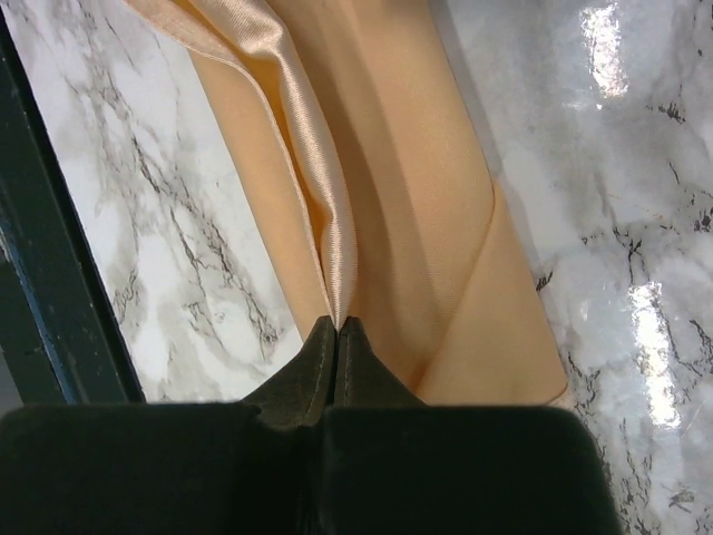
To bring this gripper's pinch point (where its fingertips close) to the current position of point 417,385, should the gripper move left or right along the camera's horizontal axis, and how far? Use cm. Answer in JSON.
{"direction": "right", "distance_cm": 2.8}

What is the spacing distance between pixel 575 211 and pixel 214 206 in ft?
0.513

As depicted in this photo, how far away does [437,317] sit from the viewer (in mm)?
161

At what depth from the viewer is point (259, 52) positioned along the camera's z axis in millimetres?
145

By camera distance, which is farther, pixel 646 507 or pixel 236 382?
pixel 236 382

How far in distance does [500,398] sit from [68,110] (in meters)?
0.261

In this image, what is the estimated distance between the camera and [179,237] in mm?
225

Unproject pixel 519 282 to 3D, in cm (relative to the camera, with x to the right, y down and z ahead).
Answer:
(5.5, 0.4, 15.1)

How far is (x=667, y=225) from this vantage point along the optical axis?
13.5 cm

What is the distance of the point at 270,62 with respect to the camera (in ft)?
0.480

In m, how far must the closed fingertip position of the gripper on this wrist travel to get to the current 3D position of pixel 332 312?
0.013

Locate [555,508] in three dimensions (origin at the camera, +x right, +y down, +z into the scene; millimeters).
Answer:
(13, 16, 29)

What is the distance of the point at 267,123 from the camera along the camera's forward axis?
6.26 inches

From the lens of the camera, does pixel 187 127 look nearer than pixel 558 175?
No

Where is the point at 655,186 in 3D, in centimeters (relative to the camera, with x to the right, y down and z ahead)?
(9.2, -2.6, 13.4)

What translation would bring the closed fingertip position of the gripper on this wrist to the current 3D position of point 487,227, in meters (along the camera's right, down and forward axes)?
(0.050, -0.034, 0.002)

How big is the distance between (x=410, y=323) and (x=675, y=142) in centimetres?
10.2

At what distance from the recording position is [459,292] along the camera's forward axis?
157 mm

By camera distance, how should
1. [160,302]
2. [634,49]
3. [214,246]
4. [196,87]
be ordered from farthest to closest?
[160,302], [214,246], [196,87], [634,49]

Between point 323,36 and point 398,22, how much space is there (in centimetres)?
2.8

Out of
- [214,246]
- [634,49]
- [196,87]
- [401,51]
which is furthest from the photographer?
[214,246]

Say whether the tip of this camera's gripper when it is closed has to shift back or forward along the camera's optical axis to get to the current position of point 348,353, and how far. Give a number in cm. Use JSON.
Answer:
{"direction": "back", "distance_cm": 4.2}

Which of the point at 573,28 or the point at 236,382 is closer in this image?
the point at 573,28

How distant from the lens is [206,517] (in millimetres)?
31

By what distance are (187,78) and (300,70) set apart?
0.081 meters

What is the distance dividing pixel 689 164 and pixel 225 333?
20.7cm

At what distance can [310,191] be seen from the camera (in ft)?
0.474
